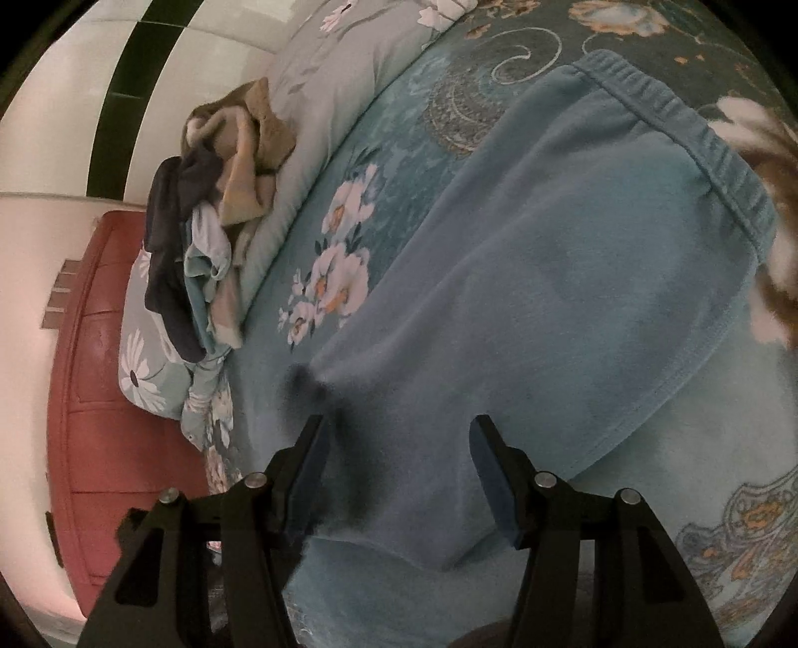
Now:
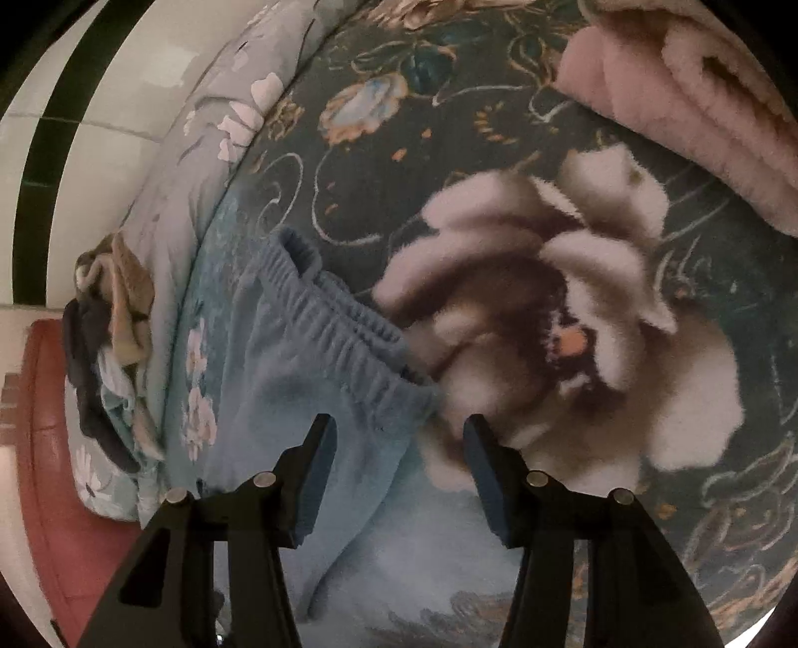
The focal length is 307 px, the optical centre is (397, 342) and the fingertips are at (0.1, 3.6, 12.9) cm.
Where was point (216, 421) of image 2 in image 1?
[372, 278]
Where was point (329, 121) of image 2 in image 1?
[585, 16]
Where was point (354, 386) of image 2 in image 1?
[736, 189]
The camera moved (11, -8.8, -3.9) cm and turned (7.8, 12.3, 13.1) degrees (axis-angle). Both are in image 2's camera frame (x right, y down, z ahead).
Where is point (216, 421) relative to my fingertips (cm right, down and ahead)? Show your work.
Same point in image 1: (372, 278)
Lens distortion: too large to triangulate
Estimated depth: about 27.5 cm
Right of the camera: about -19.2 cm
Down from the camera: about 8.4 cm
From the fingertips = (right, down, depth) - fingertips = (-19.2, 8.4, 27.5) - (0.1, 3.6, 12.9) = (-19.3, 4.8, 14.6) cm
Between the fingers? no
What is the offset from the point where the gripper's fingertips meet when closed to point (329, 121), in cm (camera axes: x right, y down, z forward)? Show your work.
Same point in image 1: (585, 16)
Lens distortion: too large to triangulate
Estimated depth: about 18.3 cm
Right of the camera: about -5.1 cm
Down from the camera: about -16.7 cm
From the fingertips = (right, down, depth) - fingertips = (-5.1, -16.7, 18.3) - (0.1, 3.6, 12.9) = (-5.2, -20.3, 5.4) cm
Between the fingers? no
